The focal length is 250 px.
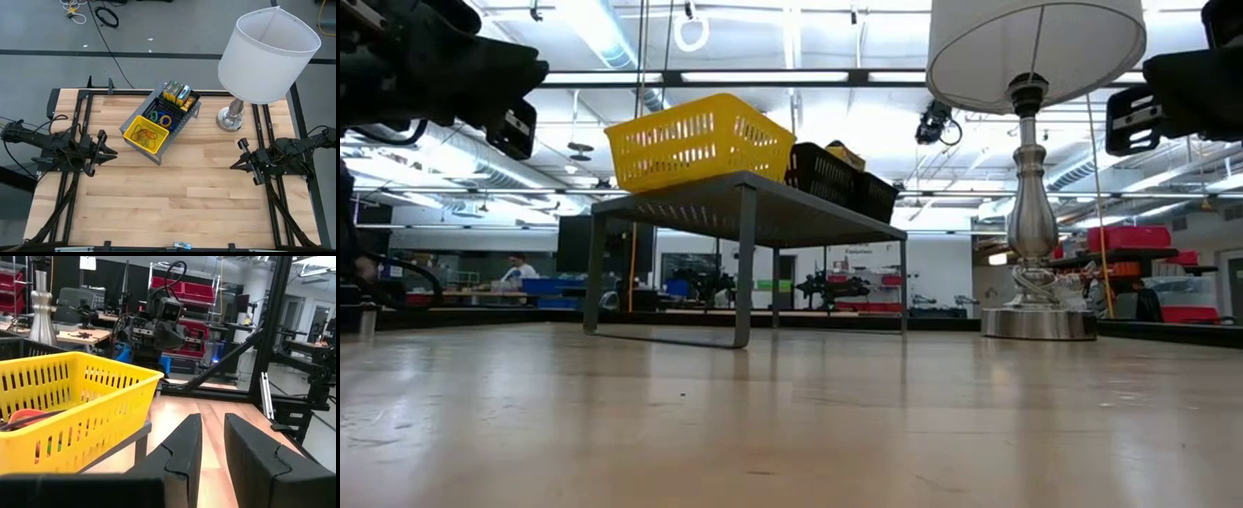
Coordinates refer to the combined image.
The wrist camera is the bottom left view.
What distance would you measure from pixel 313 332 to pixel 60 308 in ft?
14.899

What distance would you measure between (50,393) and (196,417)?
0.204 metres

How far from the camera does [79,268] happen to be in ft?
14.299

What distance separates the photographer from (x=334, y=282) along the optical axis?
4.510 metres

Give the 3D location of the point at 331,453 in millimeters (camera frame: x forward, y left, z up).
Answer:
(2242, -1541, -673)

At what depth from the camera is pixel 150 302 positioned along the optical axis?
636mm

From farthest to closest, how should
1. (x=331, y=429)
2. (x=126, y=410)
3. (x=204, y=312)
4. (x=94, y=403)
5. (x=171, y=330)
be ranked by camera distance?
(x=204, y=312) > (x=331, y=429) > (x=171, y=330) > (x=126, y=410) > (x=94, y=403)

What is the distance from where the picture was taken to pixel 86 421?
16.5 centimetres

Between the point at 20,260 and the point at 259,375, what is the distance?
434.6cm

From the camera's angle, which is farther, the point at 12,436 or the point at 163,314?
the point at 163,314

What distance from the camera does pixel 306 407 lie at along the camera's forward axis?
80.9 cm

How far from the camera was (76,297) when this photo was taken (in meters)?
2.684

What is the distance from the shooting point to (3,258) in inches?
152.20

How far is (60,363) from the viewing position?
266mm

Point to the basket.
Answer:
(40, 408)

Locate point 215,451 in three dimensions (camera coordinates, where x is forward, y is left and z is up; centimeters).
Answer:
(49.4, -9.5, -13.8)

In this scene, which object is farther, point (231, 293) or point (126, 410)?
point (231, 293)

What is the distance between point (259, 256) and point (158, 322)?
16.739 feet
